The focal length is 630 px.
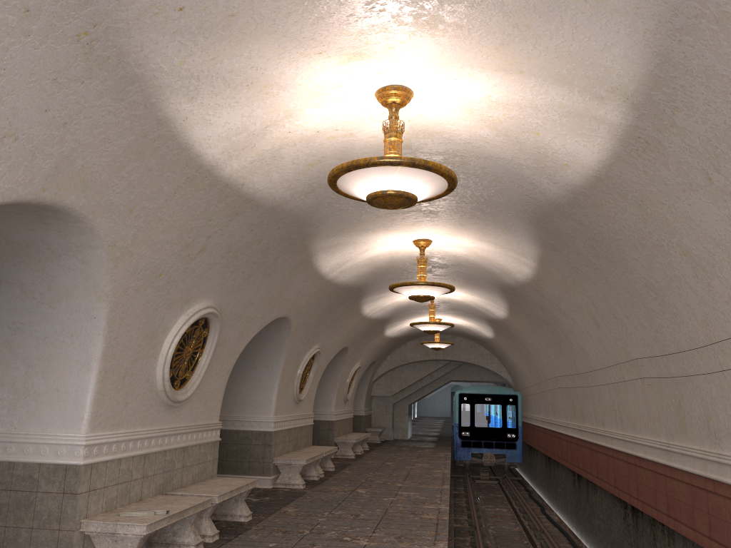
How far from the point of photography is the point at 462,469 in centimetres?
2421

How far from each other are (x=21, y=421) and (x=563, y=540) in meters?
10.5

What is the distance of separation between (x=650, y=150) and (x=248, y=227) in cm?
402

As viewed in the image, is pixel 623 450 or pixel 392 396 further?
pixel 392 396

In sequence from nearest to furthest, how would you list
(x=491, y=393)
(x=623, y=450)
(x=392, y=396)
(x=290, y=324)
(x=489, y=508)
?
(x=623, y=450)
(x=290, y=324)
(x=489, y=508)
(x=491, y=393)
(x=392, y=396)

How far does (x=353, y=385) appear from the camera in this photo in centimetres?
1942

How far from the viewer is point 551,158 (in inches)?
218

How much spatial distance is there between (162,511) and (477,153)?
4478 mm

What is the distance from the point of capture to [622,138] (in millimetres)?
4560

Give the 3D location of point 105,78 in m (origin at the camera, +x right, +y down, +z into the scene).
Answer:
(-1.56, -1.17, 3.80)

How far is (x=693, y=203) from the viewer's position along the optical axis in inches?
178

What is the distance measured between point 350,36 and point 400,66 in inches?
21.3

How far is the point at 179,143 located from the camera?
4.79 m

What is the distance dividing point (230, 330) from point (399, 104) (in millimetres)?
4424

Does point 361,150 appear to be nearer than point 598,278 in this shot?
Yes

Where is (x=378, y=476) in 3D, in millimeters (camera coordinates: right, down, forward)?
(277, 4250, 13295)

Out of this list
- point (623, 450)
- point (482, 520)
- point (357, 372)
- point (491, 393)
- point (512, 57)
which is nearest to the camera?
point (512, 57)

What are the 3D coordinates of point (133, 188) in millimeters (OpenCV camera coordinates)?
(-1774, -653, 4847)

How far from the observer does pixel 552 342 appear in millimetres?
12306

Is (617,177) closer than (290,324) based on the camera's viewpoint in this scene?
Yes

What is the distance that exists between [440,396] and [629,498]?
2068 inches

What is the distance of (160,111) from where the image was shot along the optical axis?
4.35 metres

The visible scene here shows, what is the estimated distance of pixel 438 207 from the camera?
8020 mm
